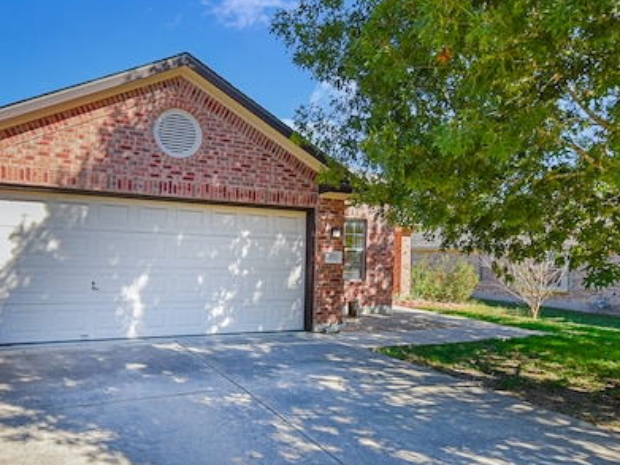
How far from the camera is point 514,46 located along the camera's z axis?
163 inches

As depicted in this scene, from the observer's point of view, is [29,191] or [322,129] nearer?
[29,191]

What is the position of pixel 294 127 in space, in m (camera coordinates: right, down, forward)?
(-0.32, -1.88, 8.97)

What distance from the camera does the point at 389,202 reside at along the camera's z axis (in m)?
6.61

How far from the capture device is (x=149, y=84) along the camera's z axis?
8.39 metres

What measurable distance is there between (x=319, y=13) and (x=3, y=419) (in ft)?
24.7

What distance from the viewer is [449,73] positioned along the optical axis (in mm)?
4968

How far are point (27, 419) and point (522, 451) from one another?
438 cm

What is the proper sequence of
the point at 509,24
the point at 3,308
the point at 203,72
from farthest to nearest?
the point at 203,72
the point at 3,308
the point at 509,24

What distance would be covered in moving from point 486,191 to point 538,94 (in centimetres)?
102

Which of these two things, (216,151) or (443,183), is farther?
(216,151)

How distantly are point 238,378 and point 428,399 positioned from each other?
7.54 ft

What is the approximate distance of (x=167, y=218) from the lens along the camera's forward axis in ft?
28.2

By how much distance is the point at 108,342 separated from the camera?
312 inches

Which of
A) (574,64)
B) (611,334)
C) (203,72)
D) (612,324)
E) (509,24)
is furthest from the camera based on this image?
(612,324)

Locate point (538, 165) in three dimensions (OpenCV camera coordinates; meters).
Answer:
(2.36, -0.68, 5.29)

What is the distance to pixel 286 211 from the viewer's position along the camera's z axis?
32.3 feet

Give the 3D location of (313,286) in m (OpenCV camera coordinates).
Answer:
(0.04, 1.12, 9.86)

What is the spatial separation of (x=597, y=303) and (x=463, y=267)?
532 cm

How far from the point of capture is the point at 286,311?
32.2ft

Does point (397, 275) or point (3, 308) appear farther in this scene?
point (397, 275)

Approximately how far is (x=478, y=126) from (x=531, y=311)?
1334 cm

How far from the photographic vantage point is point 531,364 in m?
7.72
